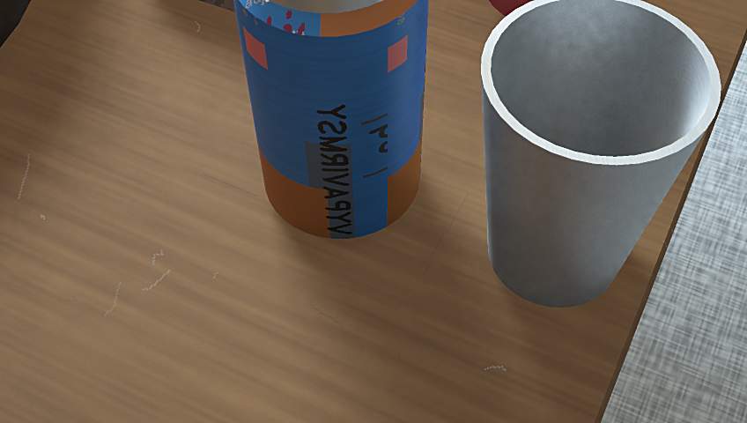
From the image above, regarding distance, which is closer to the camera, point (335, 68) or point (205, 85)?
point (335, 68)

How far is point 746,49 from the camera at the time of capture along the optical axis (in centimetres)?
131.4

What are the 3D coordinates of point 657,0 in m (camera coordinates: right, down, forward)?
(0.134, -0.100, 0.456)

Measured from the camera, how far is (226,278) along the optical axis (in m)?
0.369

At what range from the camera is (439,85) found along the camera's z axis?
1.396 ft

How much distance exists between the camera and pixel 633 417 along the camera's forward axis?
1.006 metres

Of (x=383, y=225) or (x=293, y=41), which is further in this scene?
(x=383, y=225)

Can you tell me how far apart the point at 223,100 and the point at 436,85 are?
94mm

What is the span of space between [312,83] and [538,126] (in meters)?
0.095

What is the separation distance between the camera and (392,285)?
366 mm

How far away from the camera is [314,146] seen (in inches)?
12.89

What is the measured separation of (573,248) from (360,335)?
8.6 cm

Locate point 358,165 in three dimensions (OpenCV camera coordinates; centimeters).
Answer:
(-0.5, -1.6, 33.6)

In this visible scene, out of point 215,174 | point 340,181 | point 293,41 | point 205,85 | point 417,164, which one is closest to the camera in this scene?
point 293,41

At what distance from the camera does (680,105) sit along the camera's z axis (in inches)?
12.31

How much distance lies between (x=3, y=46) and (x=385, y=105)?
21.8 centimetres

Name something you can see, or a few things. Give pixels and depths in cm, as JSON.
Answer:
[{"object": "cup", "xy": [591, 107], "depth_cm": 34.6}]

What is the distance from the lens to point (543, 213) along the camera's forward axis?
12.02 inches
